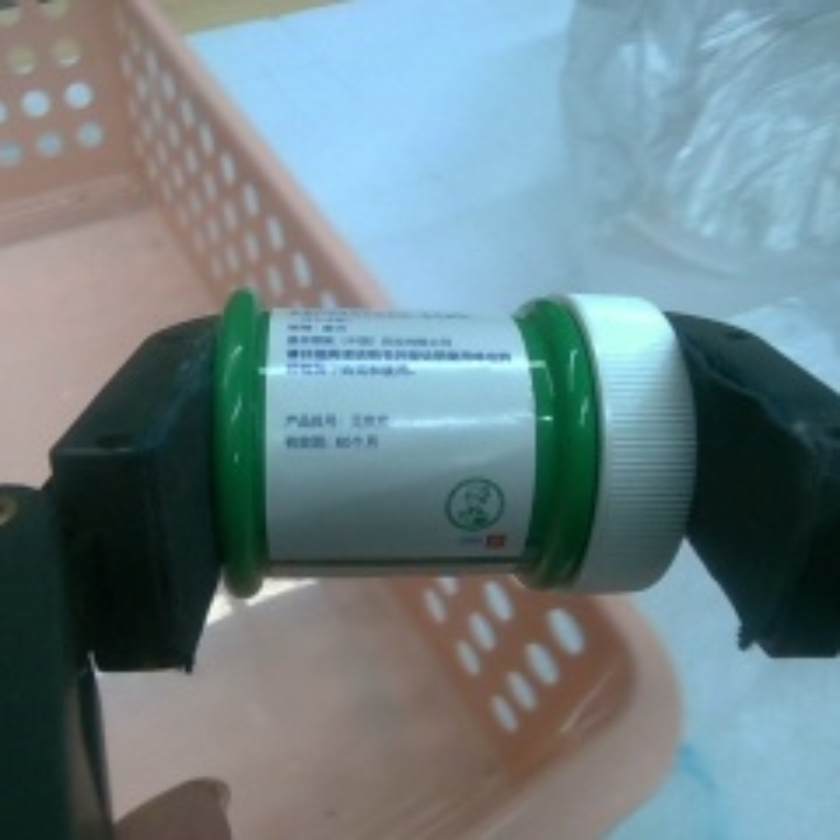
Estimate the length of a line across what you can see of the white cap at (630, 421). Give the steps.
True size ≈ 3.9 cm
Opposite edges: (628, 297), (635, 588)
Size in the image = √((635 - 628)² + (588 - 297)²) = 291 px
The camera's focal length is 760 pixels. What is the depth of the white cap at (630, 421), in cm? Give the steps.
Distance = focal length × true size / size in the image = 760 × 3.9 / 291 = 10.2 cm
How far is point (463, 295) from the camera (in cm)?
28.0
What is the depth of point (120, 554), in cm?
7.5
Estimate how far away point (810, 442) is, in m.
0.075
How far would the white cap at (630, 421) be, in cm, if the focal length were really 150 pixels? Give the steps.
Distance = focal length × true size / size in the image = 150 × 3.9 / 291 = 2.0 cm
